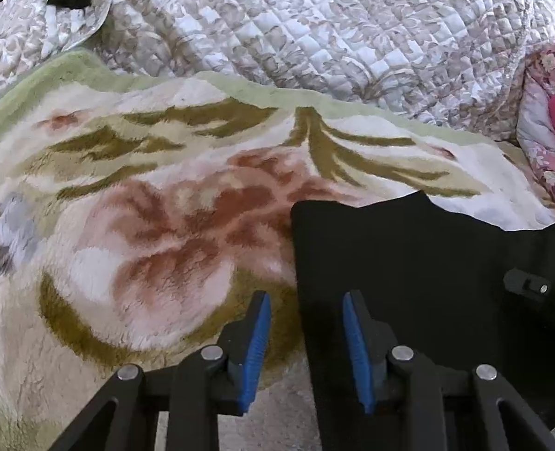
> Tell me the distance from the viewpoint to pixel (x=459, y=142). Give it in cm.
around 39.6 cm
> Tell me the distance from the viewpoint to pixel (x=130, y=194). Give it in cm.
around 19.7 cm
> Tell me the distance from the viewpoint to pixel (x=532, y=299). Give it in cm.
around 14.7 cm
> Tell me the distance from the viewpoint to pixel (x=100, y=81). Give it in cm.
around 30.8 cm
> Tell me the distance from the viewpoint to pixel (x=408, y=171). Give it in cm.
around 29.5 cm
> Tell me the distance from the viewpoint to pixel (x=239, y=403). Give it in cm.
around 6.7 cm
